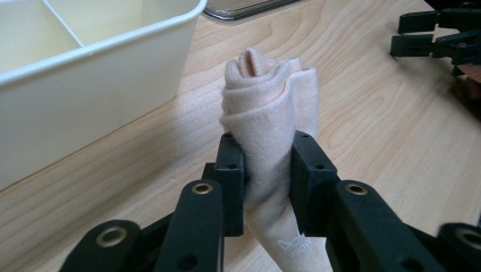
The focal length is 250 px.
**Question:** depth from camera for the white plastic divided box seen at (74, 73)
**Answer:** 0.088 m

